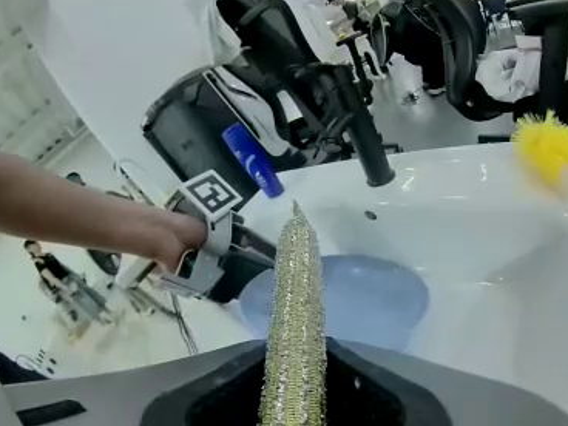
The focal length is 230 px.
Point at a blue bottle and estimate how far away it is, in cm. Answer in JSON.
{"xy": [247, 150], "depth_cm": 45.9}
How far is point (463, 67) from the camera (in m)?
0.46
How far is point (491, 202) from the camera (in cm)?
21.7
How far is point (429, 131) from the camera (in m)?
1.37
